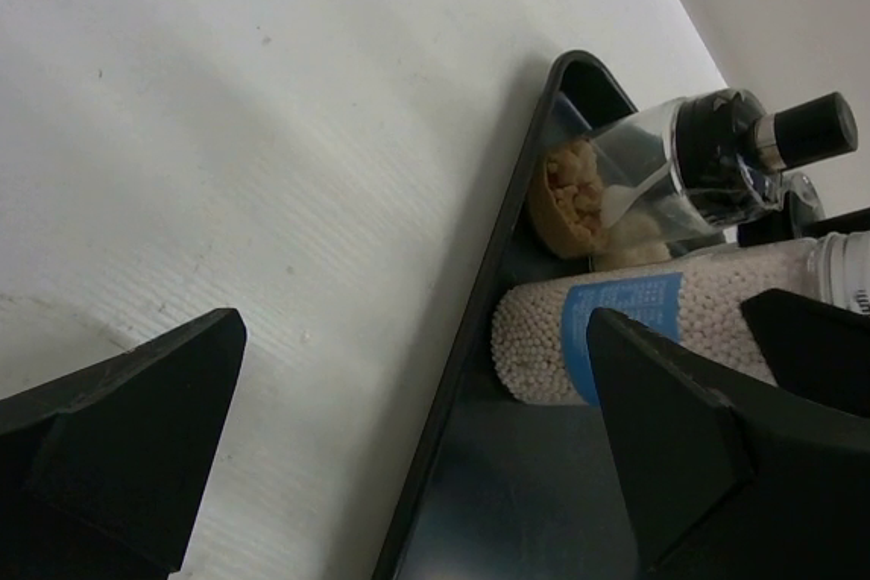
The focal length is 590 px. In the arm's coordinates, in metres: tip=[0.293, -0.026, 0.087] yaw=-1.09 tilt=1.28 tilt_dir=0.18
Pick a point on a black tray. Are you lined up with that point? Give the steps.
Black tray: at (509, 520)
Where the gripper would land if it went straight down: (266, 348)
Error right in the picture ≈ 0.125 m
Error up in the picture ≈ -0.067 m
Picture right, in the arm's axes = (cos(yaw), sin(yaw)) = (cos(-1.09), sin(-1.09)) = (0.462, -0.887)
Picture up, in the arm's axes = (-sin(yaw), cos(yaw)) = (0.887, 0.462)
Move = error right × picture right + error up × picture up = 0.125 × (0.462, -0.887) + (-0.067) × (0.887, 0.462) = (-0.002, -0.142) m
Goal = tip + move = (0.293, -0.026) + (-0.002, -0.142) = (0.291, -0.168) m
Length of the move = √((-0.002)² + (-0.142)²) = 0.142 m
Lined up (within 0.02 m)? 0.142 ≥ 0.02, so no
